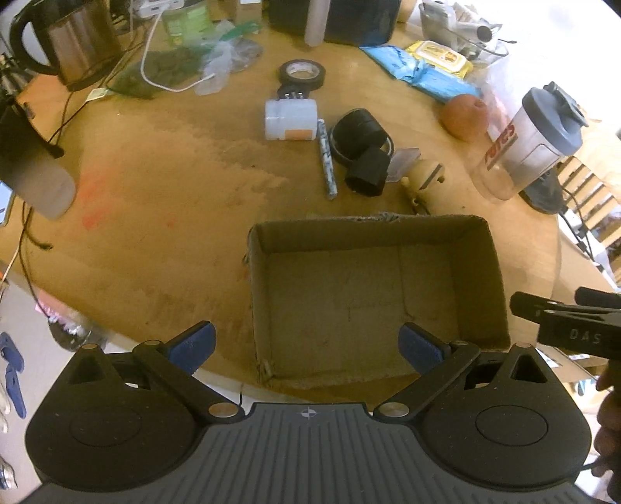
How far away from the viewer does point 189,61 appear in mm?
364

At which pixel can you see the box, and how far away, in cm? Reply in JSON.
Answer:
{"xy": [256, 295], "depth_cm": 22.6}

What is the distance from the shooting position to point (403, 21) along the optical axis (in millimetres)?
517

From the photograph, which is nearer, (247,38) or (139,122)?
(139,122)

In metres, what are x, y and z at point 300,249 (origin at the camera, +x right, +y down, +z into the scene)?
(-0.008, -0.010, 0.290)

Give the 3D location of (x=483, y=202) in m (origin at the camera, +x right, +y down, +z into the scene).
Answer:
(0.250, -0.081, 0.354)

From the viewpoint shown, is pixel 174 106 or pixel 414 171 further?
pixel 174 106

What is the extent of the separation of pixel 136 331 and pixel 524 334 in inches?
18.78

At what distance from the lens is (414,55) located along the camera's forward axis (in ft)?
1.407

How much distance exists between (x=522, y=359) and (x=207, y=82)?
0.489m

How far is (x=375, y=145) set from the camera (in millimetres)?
327

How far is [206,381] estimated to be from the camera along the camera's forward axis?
256 millimetres

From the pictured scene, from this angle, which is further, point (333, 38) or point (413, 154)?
point (333, 38)

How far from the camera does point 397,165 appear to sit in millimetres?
333

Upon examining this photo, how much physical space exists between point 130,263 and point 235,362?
163 mm

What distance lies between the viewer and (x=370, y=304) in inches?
11.41

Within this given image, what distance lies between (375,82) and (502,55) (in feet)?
1.011

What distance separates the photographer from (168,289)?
0.281 meters
